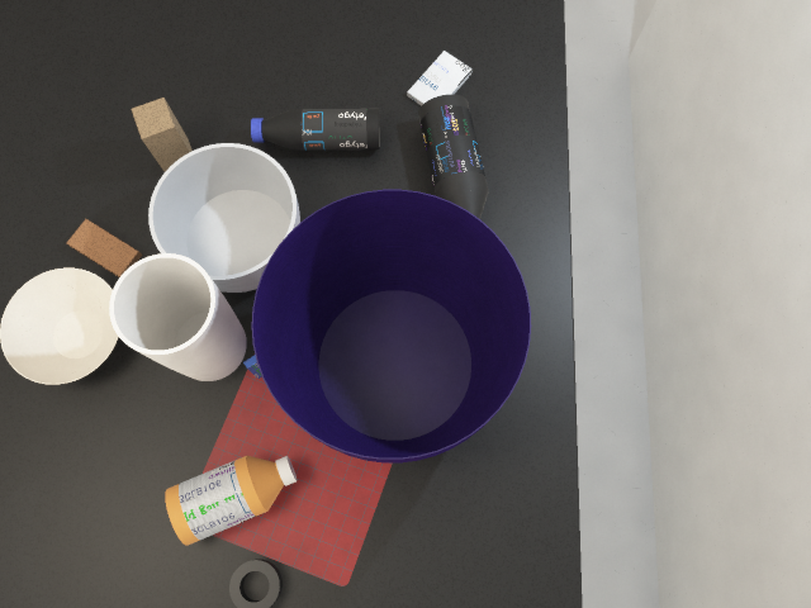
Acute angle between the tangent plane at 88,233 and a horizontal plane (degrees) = 0
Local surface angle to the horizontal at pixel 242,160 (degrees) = 86
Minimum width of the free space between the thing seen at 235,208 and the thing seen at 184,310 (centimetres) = 0.5
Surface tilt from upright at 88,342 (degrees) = 90
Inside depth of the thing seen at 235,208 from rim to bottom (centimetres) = 9.0
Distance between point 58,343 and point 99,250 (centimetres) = 12.3
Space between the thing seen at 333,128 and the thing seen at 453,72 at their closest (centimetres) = 5.3
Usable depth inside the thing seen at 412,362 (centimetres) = 20.9
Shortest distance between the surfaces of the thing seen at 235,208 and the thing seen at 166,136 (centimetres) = 3.6
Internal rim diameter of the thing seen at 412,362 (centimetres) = 25.5
